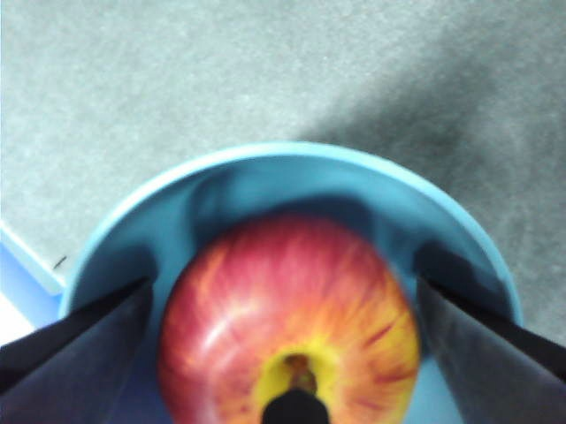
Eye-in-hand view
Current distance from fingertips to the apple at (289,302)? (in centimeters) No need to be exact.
4 centimeters
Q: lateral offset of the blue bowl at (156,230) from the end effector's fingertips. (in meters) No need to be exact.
left: 0.04 meters
